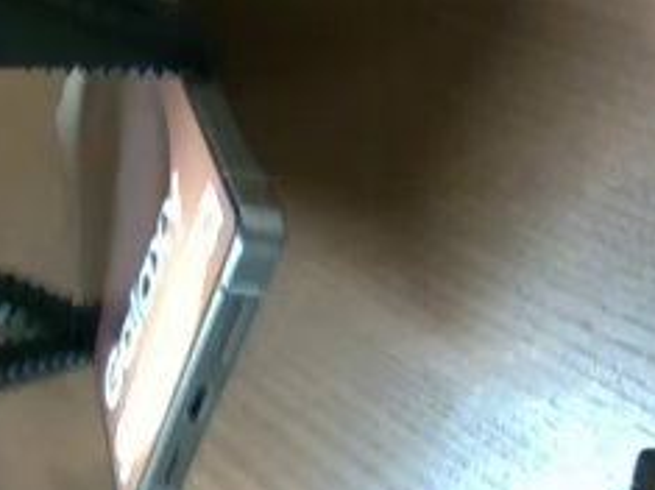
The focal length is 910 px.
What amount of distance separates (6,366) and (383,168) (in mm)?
103

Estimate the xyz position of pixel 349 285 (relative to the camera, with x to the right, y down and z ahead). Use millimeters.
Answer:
(5, 10, 238)

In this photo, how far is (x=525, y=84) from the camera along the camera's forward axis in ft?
0.690

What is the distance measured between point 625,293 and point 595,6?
0.062 m

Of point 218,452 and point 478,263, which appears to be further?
point 218,452

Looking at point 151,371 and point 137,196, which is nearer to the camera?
point 151,371

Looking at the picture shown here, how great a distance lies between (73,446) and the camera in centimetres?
30.0

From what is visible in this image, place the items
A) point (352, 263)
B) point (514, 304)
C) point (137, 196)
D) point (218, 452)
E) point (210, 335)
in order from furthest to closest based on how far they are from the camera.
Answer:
point (218, 452), point (352, 263), point (514, 304), point (137, 196), point (210, 335)

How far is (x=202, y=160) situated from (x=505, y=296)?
9.1 cm

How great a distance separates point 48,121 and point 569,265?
0.594 ft

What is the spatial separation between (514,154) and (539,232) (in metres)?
0.019

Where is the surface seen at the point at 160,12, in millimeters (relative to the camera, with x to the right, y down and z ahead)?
(-32, -45, 171)

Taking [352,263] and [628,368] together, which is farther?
[352,263]

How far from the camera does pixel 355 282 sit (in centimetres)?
23.7

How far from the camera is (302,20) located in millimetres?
242

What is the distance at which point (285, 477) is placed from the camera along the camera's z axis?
0.829ft

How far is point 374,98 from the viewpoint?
232mm

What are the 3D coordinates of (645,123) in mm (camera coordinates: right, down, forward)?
(66, -26, 197)

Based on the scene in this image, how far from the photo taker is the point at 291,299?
9.79 inches

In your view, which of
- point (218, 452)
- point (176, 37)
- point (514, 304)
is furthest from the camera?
point (218, 452)

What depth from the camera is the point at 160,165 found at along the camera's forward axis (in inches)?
7.03

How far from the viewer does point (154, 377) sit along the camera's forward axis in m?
0.167
